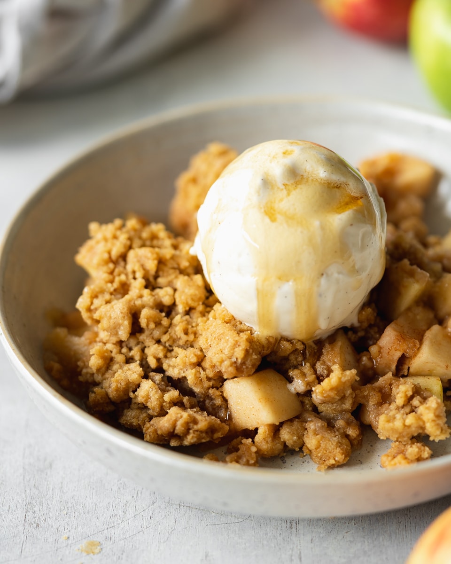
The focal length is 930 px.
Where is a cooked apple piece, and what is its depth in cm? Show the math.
Pixel: (260, 399)
Edges: (225, 397), (299, 402)
Size in the image = √((299 - 225)² + (402 - 397)²) = 74 px
True size ≈ 2.0 cm
Depth = focal length × true size / size in the image = 930 × 2.0 / 74 = 25.1 cm
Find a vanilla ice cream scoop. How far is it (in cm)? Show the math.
Pixel: (291, 238)
Edges: (264, 144), (320, 336)
Size in the image = √((320 - 264)² + (336 - 144)²) = 200 px
True size ≈ 5.4 cm
Depth = focal length × true size / size in the image = 930 × 5.4 / 200 = 25.1 cm
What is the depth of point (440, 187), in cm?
32.0
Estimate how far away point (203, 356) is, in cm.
25.8
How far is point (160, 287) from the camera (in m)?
0.28
